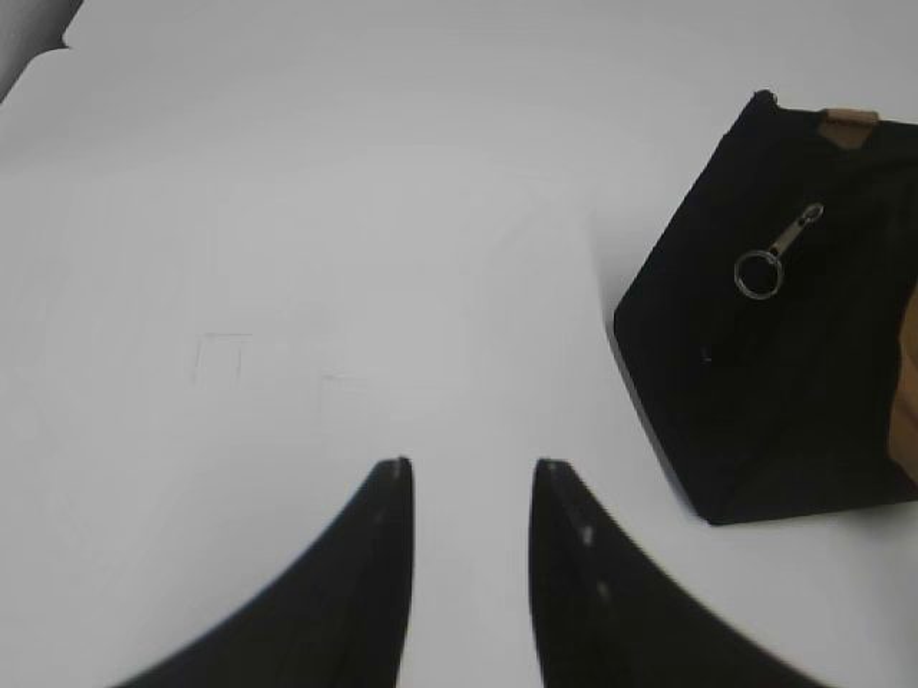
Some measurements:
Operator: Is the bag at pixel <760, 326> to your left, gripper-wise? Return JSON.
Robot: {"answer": false}
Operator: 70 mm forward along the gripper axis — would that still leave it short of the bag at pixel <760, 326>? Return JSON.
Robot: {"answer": true}
